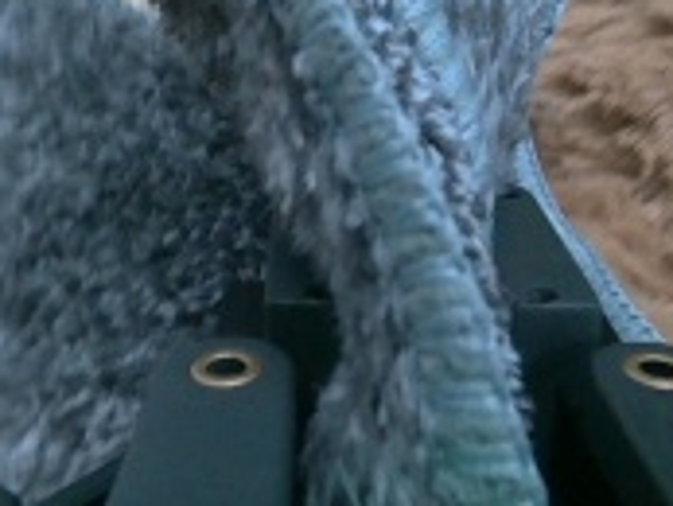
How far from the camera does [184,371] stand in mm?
78

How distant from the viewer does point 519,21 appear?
111mm

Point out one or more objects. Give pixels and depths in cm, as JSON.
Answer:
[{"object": "grey cloth", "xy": [375, 274], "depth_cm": 7.7}]

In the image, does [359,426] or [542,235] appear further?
[542,235]

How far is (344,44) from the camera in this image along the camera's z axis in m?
0.081

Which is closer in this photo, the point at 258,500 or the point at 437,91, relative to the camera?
the point at 258,500

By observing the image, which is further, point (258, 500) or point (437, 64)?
point (437, 64)

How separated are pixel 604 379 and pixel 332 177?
3.1 centimetres

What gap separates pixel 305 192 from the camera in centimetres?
8.3

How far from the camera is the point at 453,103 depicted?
90 mm

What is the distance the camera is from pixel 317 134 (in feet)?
0.268

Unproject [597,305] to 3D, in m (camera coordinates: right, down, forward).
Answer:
(0.026, 0.005, 0.085)

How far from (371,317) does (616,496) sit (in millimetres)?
26

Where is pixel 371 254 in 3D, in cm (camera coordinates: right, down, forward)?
(0.3, 0.0, 7.7)

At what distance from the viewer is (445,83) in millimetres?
90

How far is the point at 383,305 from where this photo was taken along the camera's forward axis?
0.076m
